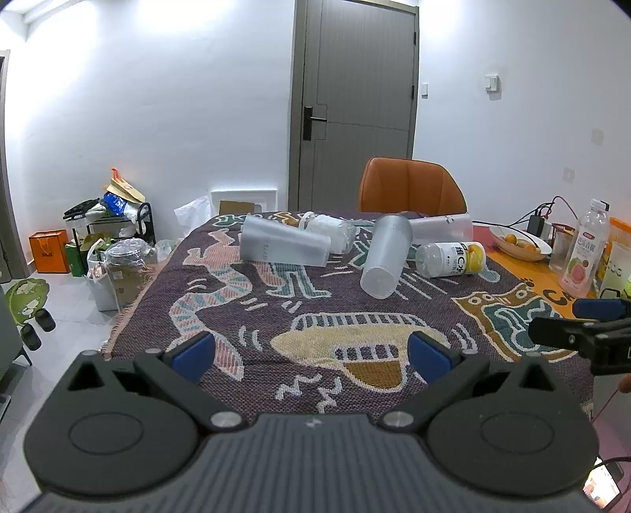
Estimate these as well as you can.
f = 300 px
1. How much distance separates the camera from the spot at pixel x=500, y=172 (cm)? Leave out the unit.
109.4
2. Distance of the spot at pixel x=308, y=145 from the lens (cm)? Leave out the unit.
182.9
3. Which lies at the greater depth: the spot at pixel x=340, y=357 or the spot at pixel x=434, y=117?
spot at pixel x=434, y=117
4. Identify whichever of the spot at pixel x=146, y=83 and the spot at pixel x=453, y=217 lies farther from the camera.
spot at pixel x=146, y=83
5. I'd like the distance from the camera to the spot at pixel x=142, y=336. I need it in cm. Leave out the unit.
31.9
